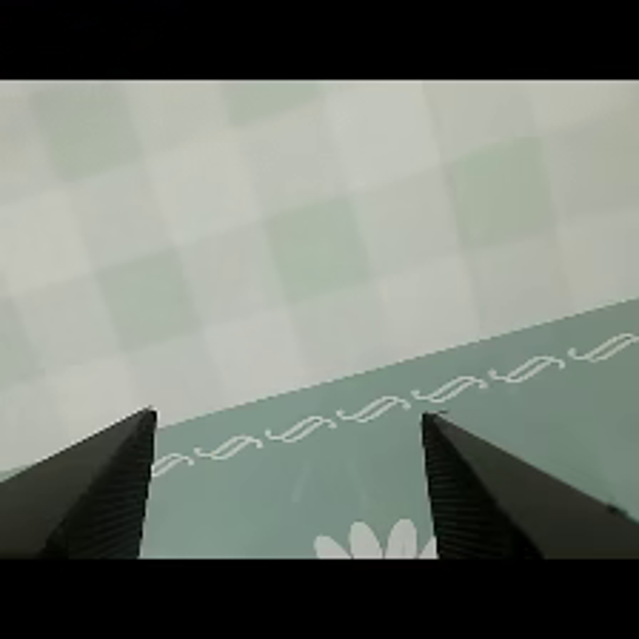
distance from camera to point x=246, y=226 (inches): 11.6
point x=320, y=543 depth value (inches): 13.1
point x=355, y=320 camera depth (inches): 12.0
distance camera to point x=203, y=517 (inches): 13.1
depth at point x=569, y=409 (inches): 12.2
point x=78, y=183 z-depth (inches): 11.6
